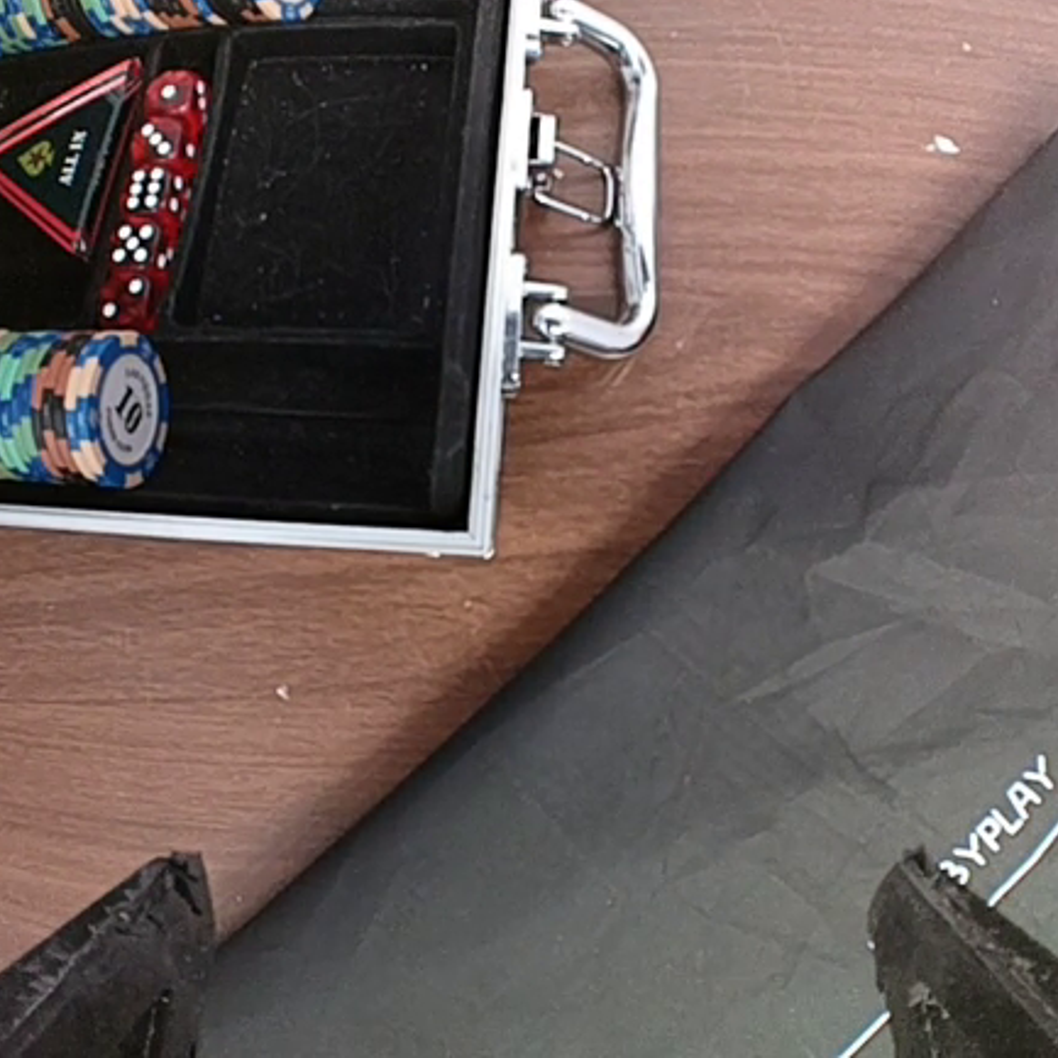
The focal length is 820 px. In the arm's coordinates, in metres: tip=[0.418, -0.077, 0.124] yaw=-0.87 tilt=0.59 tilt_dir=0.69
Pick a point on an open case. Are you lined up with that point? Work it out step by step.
Open case: at (492, 252)
Going straight down, the gripper lands at: (543, 775)
Error right in the picture ≈ -0.011 m
Error up in the picture ≈ 0.120 m
Picture right, in the arm's axes = (cos(yaw), sin(yaw)) = (cos(-0.87), sin(-0.87)) = (0.645, -0.764)
Picture up, in the arm's axes = (-sin(yaw), cos(yaw)) = (0.764, 0.645)
Move = error right * picture right + error up * picture up = -0.011 * (0.645, -0.764) + 0.120 * (0.764, 0.645) = (0.085, 0.086) m
Target = tip + move = (0.418, -0.077) + (0.085, 0.086) = (0.503, 0.009) m
Distance to move = sqrt(0.085^2 + 0.086^2) = 0.121 m
Lined up (within 0.02 m)? 0.121 >= 0.02, so no
